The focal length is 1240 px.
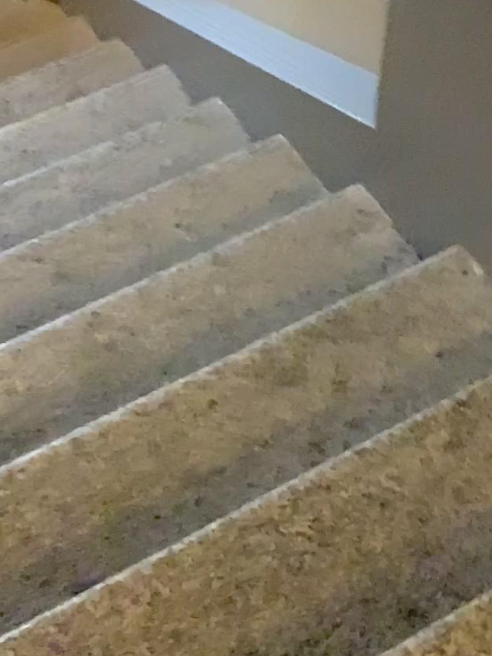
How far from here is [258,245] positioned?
262cm

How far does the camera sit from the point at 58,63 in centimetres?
386

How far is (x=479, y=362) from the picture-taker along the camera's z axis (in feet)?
7.16

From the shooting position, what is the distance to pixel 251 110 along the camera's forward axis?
9.71 ft

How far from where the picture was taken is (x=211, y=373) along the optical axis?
223cm

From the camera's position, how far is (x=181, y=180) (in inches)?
116

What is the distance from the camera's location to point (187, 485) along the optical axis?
2071 millimetres

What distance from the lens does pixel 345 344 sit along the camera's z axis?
2224mm

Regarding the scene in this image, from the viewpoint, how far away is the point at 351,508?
188 cm
